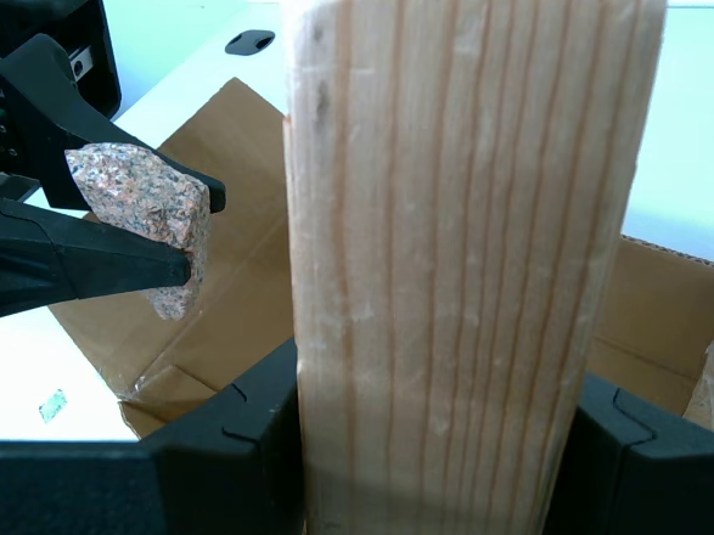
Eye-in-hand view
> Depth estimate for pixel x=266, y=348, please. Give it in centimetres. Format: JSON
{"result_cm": 32.9}
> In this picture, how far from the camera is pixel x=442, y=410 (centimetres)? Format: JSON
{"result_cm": 6.6}
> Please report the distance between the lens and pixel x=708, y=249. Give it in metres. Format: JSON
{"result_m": 0.298}
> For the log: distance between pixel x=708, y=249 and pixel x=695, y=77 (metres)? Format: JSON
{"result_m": 0.176}
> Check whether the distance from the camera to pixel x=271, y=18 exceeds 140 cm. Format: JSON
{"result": false}
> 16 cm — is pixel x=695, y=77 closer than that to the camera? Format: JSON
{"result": false}
